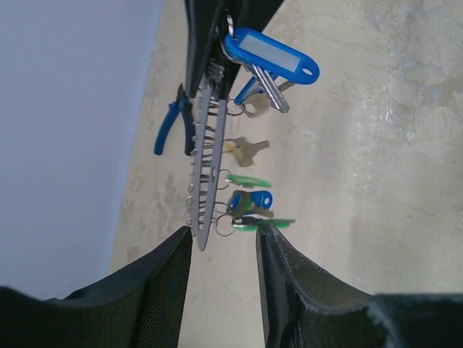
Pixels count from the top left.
Question: If someone said the metal pliers @ (181, 107) is nearer the camera than the blue tag @ (252, 48), would they be right or wrong?
Answer: Wrong.

Question: From the camera's view, to catch the metal pliers @ (181, 107) before it topples sideways into the blue tag @ (252, 48), put the support on its left or right side?
Answer: Right.

Question: From the camera's view, which side of the metal pliers @ (181, 107) faces away from the blue tag @ (252, 48), left or right, so a sideways reach there won't hit the blue tag @ (252, 48)?
Answer: Left.

Question: If the camera may only move in a straight line, which of the blue tag @ (252, 48) or the metal pliers @ (181, 107) is the longer trip to bump?
Answer: The metal pliers.

